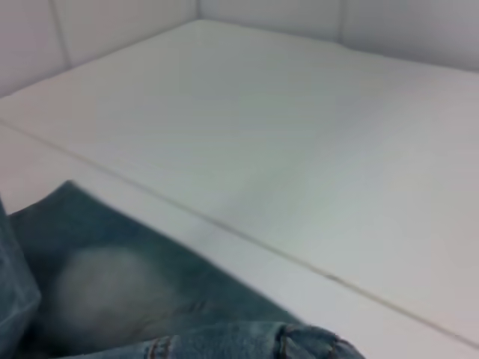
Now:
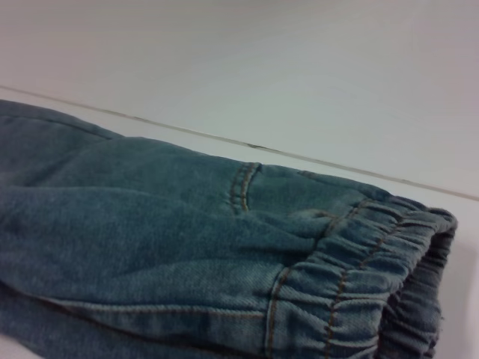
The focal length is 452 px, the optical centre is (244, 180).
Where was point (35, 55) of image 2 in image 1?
[169, 152]
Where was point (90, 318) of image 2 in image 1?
out of view
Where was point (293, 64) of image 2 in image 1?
[384, 181]
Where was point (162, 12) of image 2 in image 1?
[272, 103]
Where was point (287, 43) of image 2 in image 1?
[381, 152]
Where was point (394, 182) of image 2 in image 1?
[457, 340]
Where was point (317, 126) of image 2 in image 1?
[397, 262]
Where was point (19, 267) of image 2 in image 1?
out of view
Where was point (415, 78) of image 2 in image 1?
out of view
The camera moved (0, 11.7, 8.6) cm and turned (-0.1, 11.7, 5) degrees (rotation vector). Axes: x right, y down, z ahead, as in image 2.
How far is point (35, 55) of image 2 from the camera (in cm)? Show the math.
Same point in image 1: (169, 152)
Lens distortion: small
Corrected for the turn = (169, 152) rotated by (0.1, -11.7, -5) degrees = (67, 161)
Shift in y = 161 - 55 = 106 px
Pixels from centre = 161 - 180 = -19 px
Depth = (focal length * move down - pixels from centre * move ahead) / shift = (452 * 11.7 - (-19) * 8.6) / 106 = (5288.4 - (-163.4)) / 106 = 5451.8 / 106 = 51.4 cm
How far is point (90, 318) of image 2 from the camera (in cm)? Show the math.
Same point in image 1: out of view, so can't triangulate
Depth ≈ 21.3 cm
